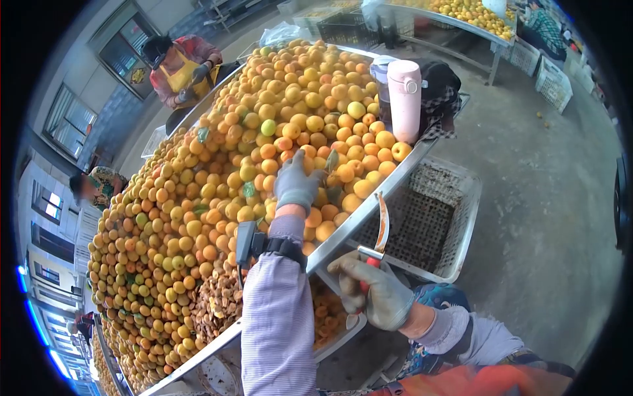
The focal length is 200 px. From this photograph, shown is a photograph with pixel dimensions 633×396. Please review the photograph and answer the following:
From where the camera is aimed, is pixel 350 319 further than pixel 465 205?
No

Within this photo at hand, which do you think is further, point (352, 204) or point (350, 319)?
point (352, 204)

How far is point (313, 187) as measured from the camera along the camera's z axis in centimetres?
35.8

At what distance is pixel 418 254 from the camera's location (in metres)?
0.72

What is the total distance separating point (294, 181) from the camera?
14.00 inches

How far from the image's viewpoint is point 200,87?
3.068 ft

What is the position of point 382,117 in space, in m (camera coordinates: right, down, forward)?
(0.154, -0.223, 0.467)

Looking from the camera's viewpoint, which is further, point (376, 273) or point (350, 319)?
point (350, 319)

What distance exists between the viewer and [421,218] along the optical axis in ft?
2.51

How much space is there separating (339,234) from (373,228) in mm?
467

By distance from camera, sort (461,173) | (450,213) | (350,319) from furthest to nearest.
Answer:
1. (450,213)
2. (461,173)
3. (350,319)

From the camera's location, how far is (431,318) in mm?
215

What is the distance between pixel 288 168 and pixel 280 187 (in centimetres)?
3.9

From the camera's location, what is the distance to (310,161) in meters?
0.46

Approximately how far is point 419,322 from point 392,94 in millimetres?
386

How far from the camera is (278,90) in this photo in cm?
55.7

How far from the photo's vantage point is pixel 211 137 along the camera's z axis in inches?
20.86

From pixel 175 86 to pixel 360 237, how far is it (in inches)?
53.04

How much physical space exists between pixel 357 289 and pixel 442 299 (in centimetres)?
18.5

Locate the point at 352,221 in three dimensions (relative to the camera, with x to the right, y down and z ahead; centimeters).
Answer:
(5.8, 3.2, 38.3)

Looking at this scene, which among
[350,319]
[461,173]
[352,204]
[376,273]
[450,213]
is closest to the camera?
[376,273]

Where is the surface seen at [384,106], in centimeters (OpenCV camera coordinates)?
(14.9, -23.6, 43.3)

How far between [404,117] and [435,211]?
1.785 ft
